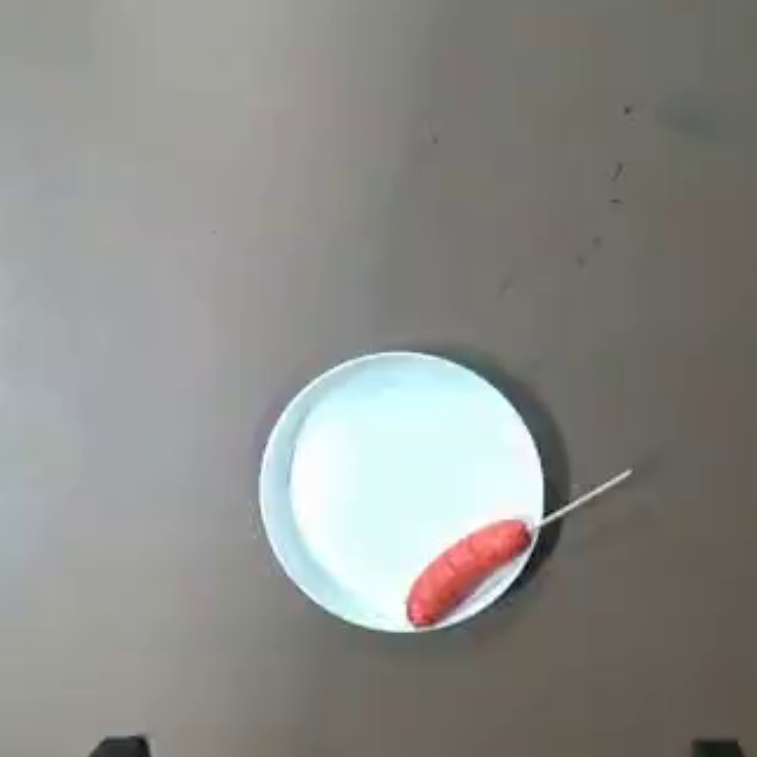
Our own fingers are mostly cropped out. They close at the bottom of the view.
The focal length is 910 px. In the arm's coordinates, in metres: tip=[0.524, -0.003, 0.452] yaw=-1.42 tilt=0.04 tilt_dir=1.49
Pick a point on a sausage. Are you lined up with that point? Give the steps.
Sausage: pixel (487, 548)
Going straight down, the gripper lands at: (493, 442)
Gap right in the image: about -0.004 m
Gap up in the image: about -0.065 m
Image right, in the arm's axes = (cos(yaw), sin(yaw)) = (cos(-1.42), sin(-1.42)) = (0.150, -0.989)
Image up, in the arm's axes = (-sin(yaw), cos(yaw)) = (0.989, 0.150)
Move = gap right * image right + gap up * image up = -0.004 * (0.150, -0.989) + (-0.065) * (0.989, 0.150) = (-0.065, -0.006) m
Target = tip + move = (0.524, -0.003) + (-0.065, -0.006) = (0.459, -0.009) m
Distance to move = sqrt((-0.065)^2 + (-0.006)^2) = 0.065 m
Lined up (within 0.02 m)? 0.065 >= 0.02, so no
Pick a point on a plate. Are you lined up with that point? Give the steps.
Plate: pixel (398, 450)
Going straight down, the gripper lands at: (493, 442)
Gap right in the image: about -0.061 m
Gap up in the image: about -0.005 m
Image right, in the arm's axes = (cos(yaw), sin(yaw)) = (cos(-1.42), sin(-1.42)) = (0.150, -0.989)
Image up, in the arm's axes = (-sin(yaw), cos(yaw)) = (0.989, 0.150)
Move = gap right * image right + gap up * image up = -0.061 * (0.150, -0.989) + (-0.005) * (0.989, 0.150) = (-0.014, 0.060) m
Target = tip + move = (0.524, -0.003) + (-0.014, 0.060) = (0.510, 0.057) m
Distance to move = sqrt((-0.014)^2 + 0.060^2) = 0.062 m
Lined up (within 0.02 m)? 0.062 >= 0.02, so no
